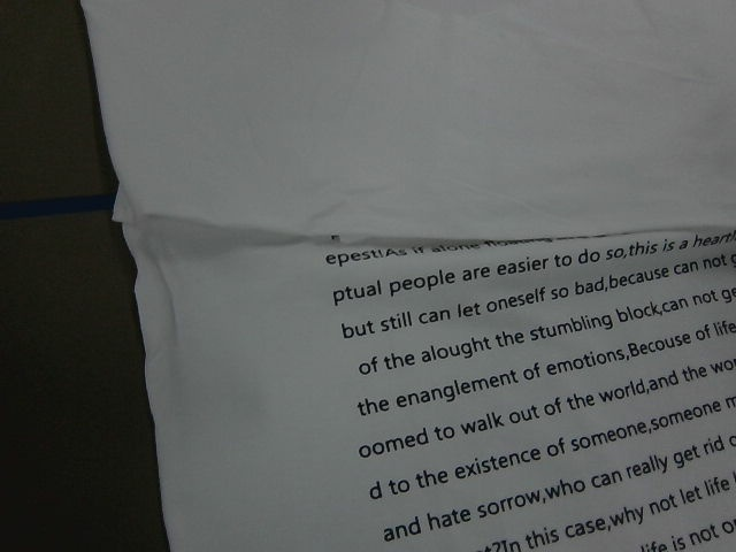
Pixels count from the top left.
Is distance camera to the surface at (491, 306) smaller than 10 cm? no
Is distance camera to the surface at (370, 214) smaller than 40 cm? yes
Is distance camera to the surface at (620, 171) smaller than 20 cm? no
Is distance camera to the surface at (31, 78) smaller than 10 cm? no
Is distance camera to the surface at (265, 146) smaller than 70 cm? yes
Is distance camera to the surface at (544, 254) smaller than 20 cm? no
Length of the straight line joining the surface at (620, 171) and the surface at (491, 306)? Just about 12.8 cm.
